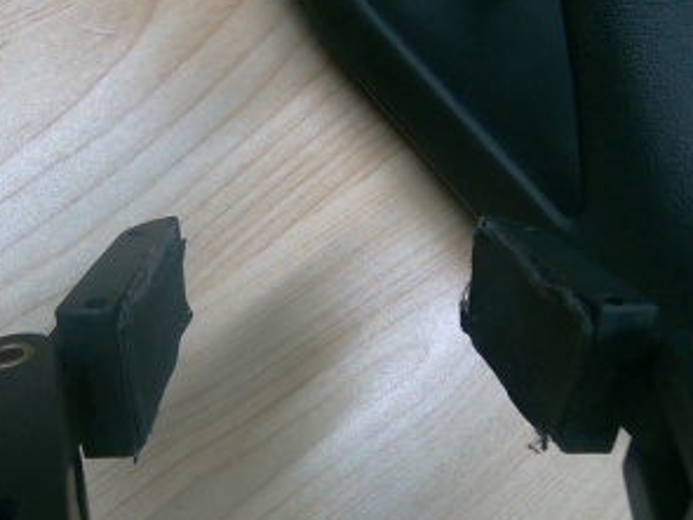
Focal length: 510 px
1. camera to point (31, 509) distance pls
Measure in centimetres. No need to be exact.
5
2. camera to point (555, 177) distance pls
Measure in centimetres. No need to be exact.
12
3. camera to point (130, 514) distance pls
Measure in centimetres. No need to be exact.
12
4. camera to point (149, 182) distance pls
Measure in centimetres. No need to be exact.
13
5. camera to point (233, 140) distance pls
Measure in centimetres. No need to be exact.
14
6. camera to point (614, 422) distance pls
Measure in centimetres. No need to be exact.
8
